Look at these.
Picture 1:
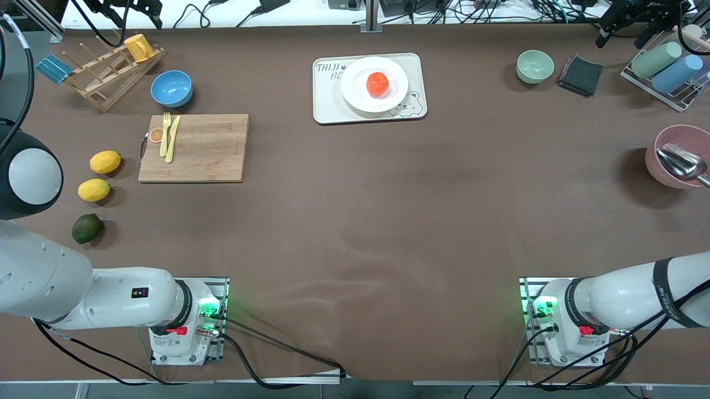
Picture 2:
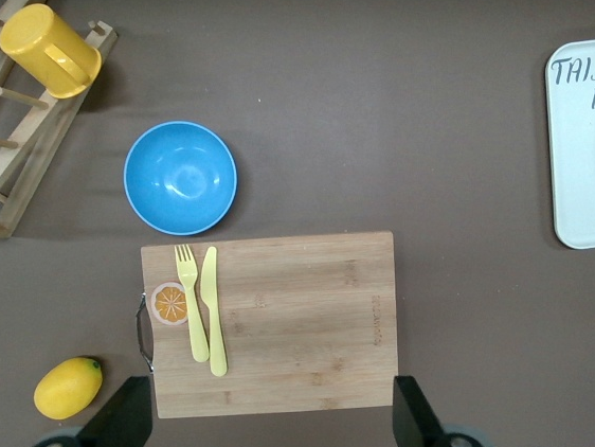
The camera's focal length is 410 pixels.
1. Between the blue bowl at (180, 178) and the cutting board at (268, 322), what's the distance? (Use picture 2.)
around 219 mm
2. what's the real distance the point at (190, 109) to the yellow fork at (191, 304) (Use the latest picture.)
around 253 mm
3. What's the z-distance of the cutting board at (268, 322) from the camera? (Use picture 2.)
around 540 mm
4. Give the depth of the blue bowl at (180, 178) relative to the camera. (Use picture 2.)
around 527 mm
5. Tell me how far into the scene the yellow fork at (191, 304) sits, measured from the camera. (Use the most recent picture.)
around 533 mm
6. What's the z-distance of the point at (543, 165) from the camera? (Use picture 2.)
around 537 mm
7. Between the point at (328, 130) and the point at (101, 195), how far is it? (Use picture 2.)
around 312 mm
